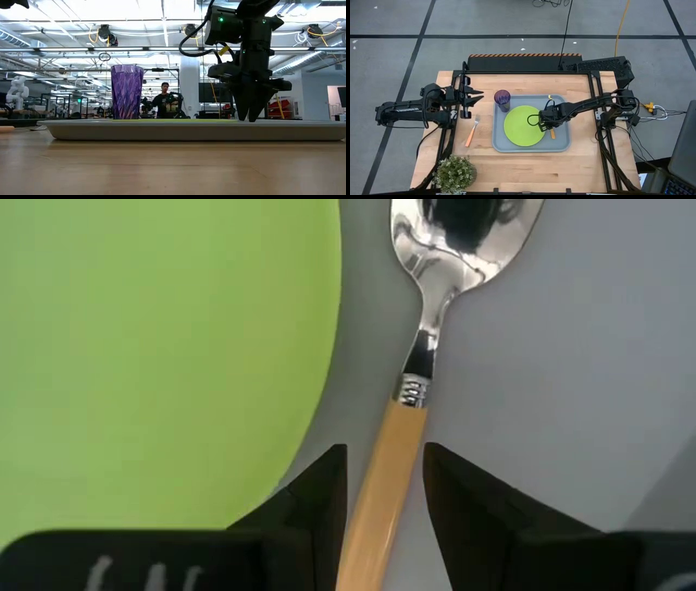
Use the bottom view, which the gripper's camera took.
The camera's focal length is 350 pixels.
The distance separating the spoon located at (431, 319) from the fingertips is 2 inches.
